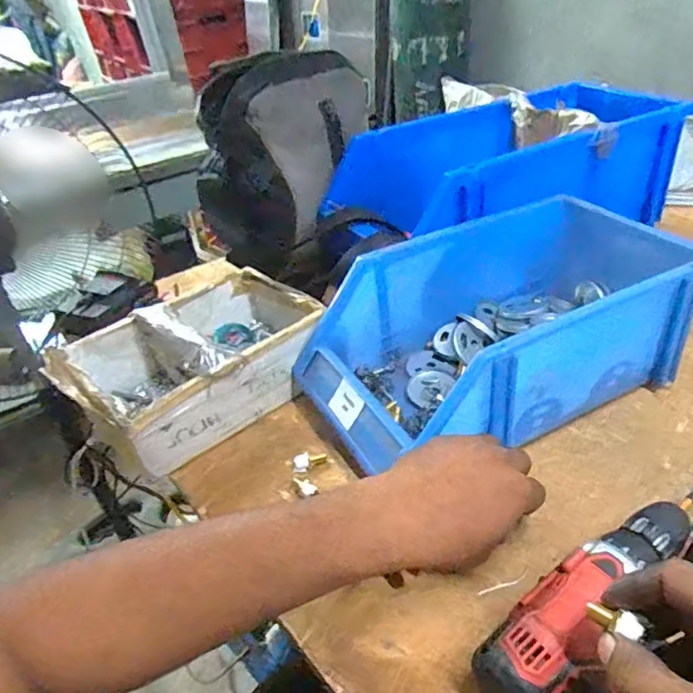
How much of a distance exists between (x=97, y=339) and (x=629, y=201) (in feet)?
2.149

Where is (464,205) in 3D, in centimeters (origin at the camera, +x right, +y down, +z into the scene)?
(12.3, -14.5, 58.3)

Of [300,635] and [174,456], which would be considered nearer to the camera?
[300,635]

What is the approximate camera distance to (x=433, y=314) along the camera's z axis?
599mm

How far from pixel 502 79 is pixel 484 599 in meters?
1.540

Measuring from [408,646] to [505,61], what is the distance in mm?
1587

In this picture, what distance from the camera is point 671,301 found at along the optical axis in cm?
46.1

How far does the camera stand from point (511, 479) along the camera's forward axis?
1.116 feet

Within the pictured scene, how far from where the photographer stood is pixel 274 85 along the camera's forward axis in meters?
0.683

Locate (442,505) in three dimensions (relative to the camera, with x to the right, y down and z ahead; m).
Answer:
(0.056, 0.093, 0.319)

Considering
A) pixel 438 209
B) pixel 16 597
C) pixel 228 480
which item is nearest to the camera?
pixel 16 597

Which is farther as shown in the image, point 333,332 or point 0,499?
point 0,499

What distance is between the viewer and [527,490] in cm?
34.2

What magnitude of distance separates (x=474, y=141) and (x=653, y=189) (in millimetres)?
245

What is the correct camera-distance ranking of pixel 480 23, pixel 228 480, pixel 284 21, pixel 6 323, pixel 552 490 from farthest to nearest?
pixel 284 21, pixel 6 323, pixel 480 23, pixel 228 480, pixel 552 490

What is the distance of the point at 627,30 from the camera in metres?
1.247

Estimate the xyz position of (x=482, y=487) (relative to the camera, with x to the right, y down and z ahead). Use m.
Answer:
(0.083, 0.086, 0.331)

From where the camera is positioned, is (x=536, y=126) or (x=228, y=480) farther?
(x=536, y=126)

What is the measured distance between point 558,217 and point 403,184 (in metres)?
0.232

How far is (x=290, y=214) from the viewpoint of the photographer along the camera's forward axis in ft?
2.401

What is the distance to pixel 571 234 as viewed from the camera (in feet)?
1.968

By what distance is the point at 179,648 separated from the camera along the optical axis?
1.005ft

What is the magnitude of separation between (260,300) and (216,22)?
233.9 centimetres
